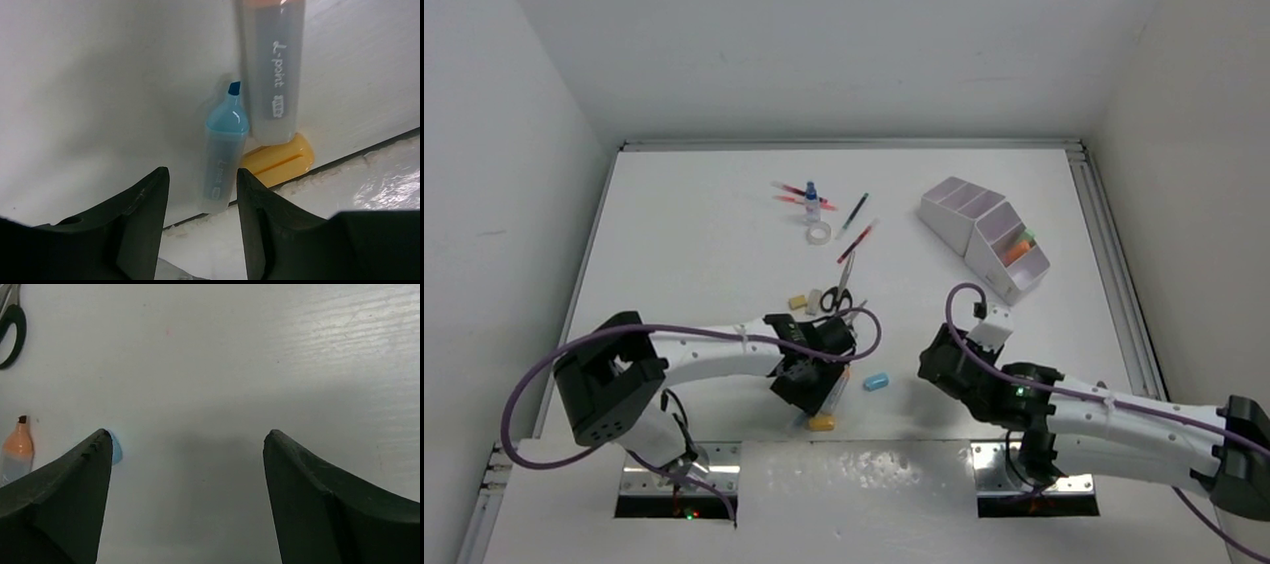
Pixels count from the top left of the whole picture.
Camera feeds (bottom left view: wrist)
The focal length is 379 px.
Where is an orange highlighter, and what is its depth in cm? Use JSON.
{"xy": [16, 450], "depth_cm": 26.8}
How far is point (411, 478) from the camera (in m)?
0.192
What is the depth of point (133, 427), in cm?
24.6
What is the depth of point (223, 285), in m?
0.225
